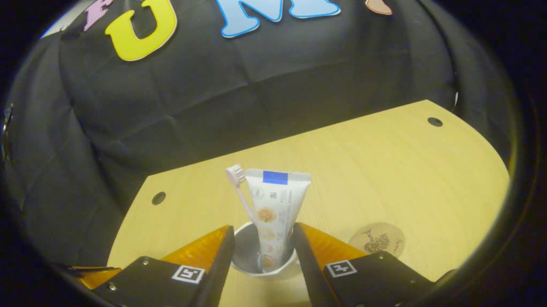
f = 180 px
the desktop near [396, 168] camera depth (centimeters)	30.3
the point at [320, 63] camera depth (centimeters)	44.8
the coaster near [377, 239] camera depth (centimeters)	19.8
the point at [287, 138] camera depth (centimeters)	51.5
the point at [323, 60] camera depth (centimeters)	44.3
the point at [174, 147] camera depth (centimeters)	66.1
